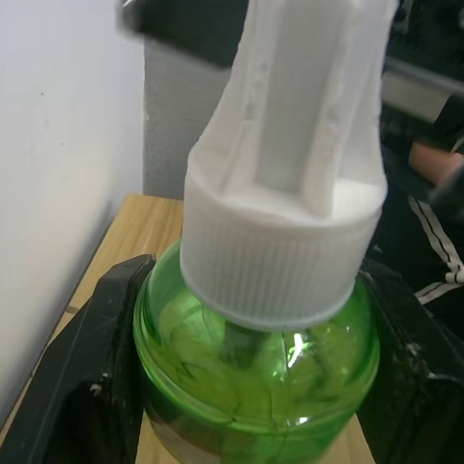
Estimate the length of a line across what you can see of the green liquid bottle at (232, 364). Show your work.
Real size ≈ 3.9 cm
Edges: (136, 343), (365, 394)
Apparent size = √((365 - 136)² + (394 - 343)²) = 235 px
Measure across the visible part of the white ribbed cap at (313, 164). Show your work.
Real size ≈ 3.0 cm
Edges: (189, 155), (382, 169)
Apparent size = √((382 - 189)² + (169 - 155)²) = 194 px
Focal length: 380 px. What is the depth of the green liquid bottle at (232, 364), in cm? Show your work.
Distance = focal length × real size / apparent size = 380 × 3.9 / 235 = 6.3 cm
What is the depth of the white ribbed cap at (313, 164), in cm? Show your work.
Distance = focal length × real size / apparent size = 380 × 3.0 / 194 = 5.9 cm
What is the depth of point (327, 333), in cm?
6.1
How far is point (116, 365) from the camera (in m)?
0.06
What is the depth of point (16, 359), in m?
0.36
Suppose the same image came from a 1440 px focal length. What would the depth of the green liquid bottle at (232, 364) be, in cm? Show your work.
Distance = focal length × real size / apparent size = 1440 × 3.9 / 235 = 23.9 cm
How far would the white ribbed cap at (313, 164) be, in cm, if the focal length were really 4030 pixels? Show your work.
Distance = focal length × real size / apparent size = 4030 × 3.0 / 194 = 62.3 cm
